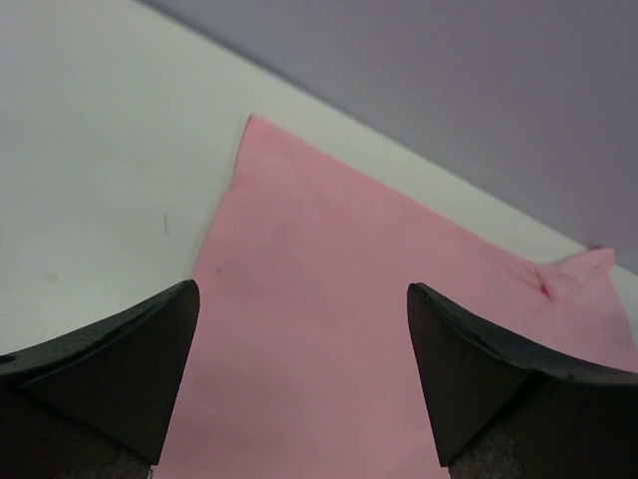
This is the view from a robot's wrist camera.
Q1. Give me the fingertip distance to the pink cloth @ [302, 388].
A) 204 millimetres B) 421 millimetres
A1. A)

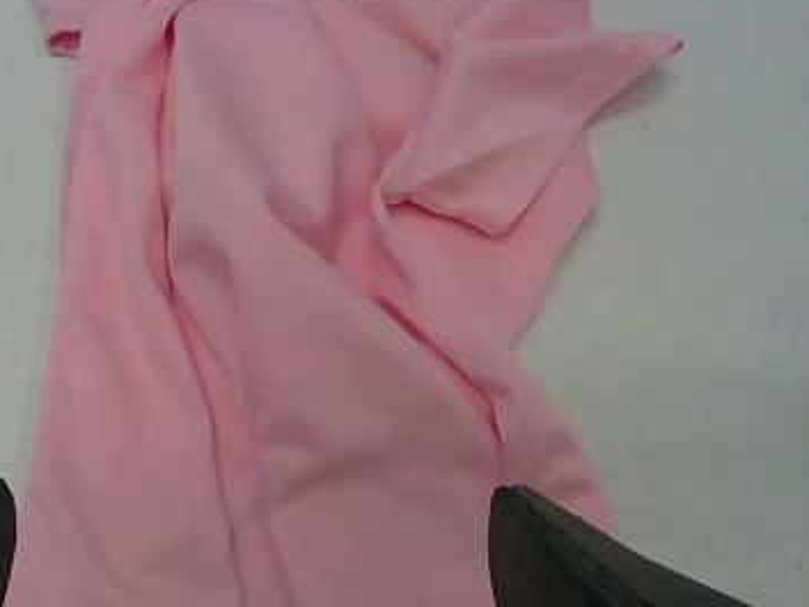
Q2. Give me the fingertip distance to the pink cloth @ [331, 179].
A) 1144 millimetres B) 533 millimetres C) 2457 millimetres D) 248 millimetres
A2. D)

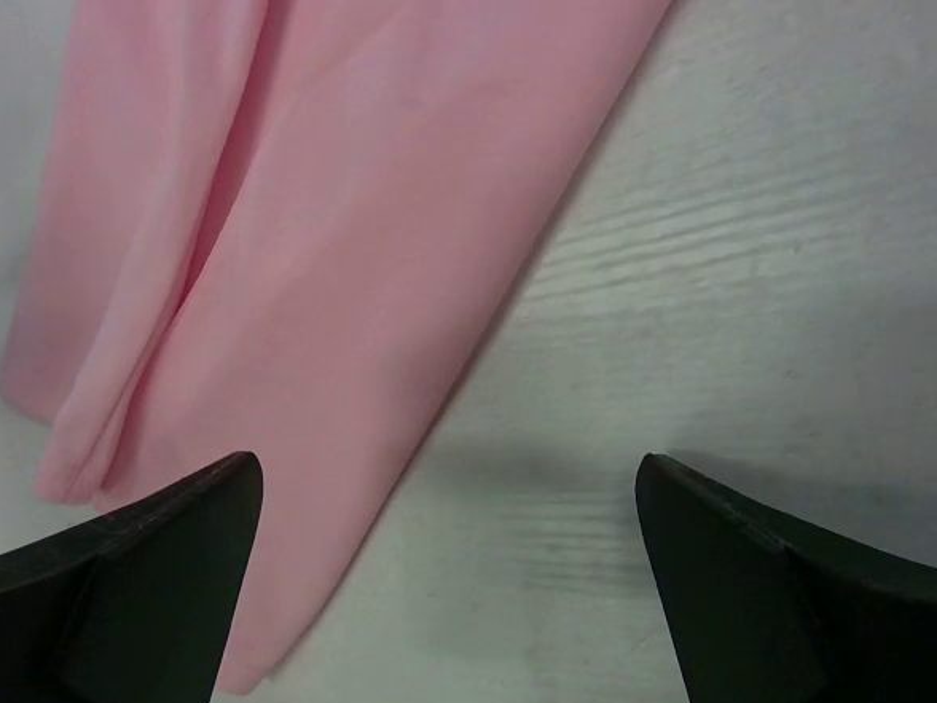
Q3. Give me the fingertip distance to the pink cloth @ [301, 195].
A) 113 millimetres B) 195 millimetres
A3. A)

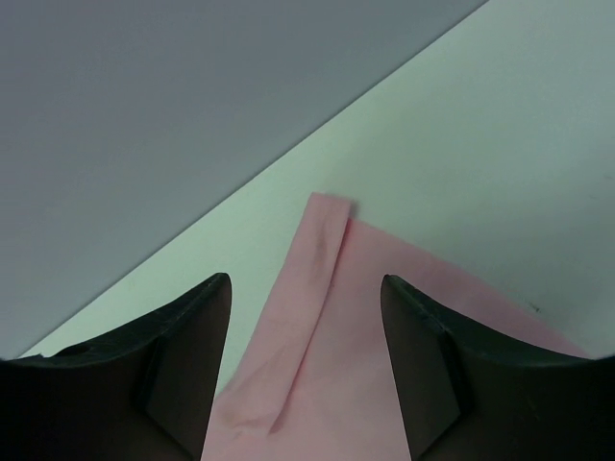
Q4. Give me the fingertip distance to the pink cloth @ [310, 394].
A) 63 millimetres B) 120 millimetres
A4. B)

